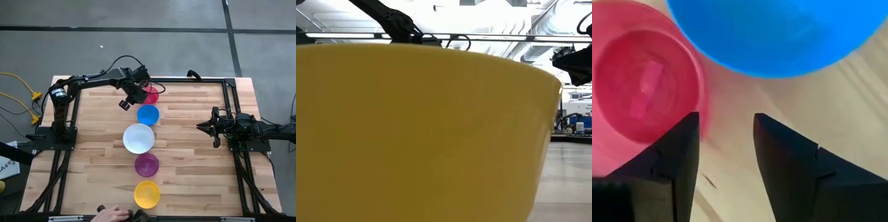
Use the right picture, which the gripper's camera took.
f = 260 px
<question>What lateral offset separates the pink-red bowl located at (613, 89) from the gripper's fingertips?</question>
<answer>Centering the tool tip on the pink-red bowl located at (613, 89) calls for a sideways translation of 8.9 cm left.</answer>
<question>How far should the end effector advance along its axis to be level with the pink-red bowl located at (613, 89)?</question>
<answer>In the gripper's forward direction, the gap from the tips to the pink-red bowl located at (613, 89) measures 10.3 cm.</answer>
